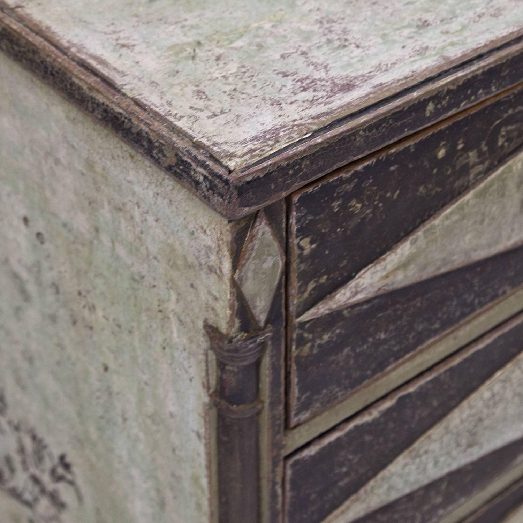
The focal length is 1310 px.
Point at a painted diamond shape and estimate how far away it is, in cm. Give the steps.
Position in the image: (259, 267)
Endpoints: (258, 324), (261, 211)
Size in the image = sqrt((261 - 258)^2 + (324 - 211)^2) = 113 px
Actual size: about 9.0 cm
Depth = focal length * actual size / size in the image = 1310 * 9.0 / 113 = 104.3 cm
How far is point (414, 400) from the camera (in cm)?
131.2
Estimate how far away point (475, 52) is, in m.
1.08
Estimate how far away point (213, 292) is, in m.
1.06
